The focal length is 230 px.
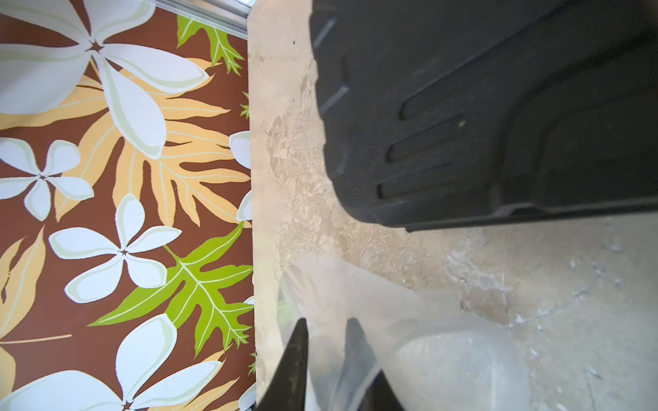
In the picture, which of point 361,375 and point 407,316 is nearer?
point 361,375

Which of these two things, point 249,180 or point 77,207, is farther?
point 249,180

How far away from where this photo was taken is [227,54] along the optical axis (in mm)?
419

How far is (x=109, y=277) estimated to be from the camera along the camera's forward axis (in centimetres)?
34.1

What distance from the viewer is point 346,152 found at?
0.108 meters

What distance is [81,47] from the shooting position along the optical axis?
1.009 feet

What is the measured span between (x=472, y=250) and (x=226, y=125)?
43.0cm

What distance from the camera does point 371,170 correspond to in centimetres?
9.6

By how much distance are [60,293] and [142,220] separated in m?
0.124

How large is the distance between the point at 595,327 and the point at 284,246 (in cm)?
27.6

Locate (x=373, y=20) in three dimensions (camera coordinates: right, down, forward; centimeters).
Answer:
(1.8, -6.7, 9.0)

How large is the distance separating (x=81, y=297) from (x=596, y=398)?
513 millimetres

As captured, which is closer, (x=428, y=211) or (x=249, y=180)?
(x=428, y=211)

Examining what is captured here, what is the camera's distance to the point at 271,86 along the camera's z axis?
315 mm

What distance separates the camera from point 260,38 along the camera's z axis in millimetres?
333

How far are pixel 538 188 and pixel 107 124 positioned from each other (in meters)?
0.466

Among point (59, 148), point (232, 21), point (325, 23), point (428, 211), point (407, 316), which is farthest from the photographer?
point (232, 21)

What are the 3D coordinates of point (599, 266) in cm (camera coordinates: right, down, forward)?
(11.0, 2.4, 9.3)

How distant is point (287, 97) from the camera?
0.284m

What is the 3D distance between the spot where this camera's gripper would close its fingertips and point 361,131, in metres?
0.081

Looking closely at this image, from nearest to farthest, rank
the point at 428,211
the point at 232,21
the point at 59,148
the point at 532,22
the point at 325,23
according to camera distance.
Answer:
the point at 532,22 < the point at 428,211 < the point at 325,23 < the point at 59,148 < the point at 232,21

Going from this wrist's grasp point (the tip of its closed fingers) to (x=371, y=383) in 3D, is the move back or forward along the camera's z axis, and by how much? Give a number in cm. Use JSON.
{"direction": "back", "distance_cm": 3.2}

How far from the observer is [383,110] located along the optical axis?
89 mm

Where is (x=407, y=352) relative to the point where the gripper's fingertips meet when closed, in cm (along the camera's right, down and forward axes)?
(5.8, 5.0, 7.1)

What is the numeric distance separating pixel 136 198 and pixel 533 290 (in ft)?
1.520

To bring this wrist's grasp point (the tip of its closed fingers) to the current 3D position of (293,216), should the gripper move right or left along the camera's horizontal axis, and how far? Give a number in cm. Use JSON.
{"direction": "left", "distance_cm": 4.1}

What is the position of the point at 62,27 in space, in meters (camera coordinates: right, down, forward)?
(-0.340, -0.211, 0.296)
